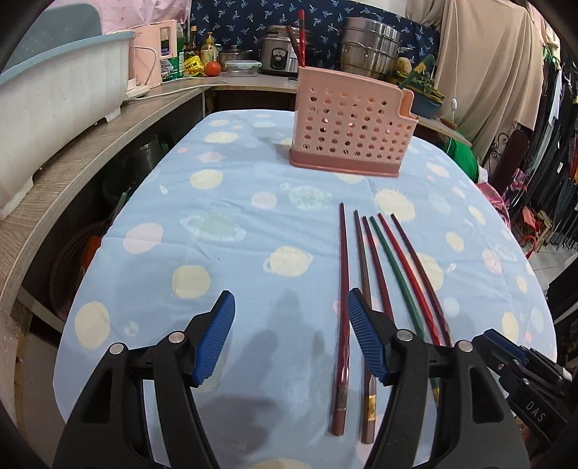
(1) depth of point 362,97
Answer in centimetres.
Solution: 23.5 centimetres, roughly.
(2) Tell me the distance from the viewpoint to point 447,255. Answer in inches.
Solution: Point 447,255 sits about 8.8 inches away.
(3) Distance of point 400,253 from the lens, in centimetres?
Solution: The depth is 21.6 centimetres.
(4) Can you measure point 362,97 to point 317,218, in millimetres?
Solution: That's roughly 169 millimetres.
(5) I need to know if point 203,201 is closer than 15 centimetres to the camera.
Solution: no
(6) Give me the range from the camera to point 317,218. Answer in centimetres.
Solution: Around 24.3 centimetres.
